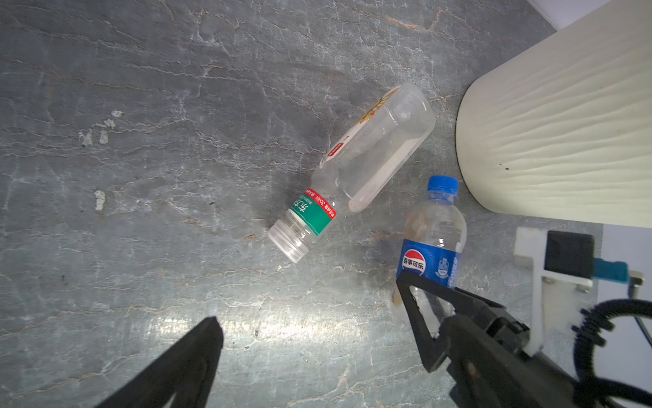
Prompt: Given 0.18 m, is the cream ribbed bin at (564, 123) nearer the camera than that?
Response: no

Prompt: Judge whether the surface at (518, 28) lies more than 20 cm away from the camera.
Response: yes

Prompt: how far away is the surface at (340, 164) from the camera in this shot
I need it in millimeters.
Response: 217 mm

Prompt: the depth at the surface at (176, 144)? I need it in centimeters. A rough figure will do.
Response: 21 cm

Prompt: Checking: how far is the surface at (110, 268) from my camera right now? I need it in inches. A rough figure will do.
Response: 8 in

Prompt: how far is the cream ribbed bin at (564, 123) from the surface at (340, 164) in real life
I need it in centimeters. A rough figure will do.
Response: 23 cm

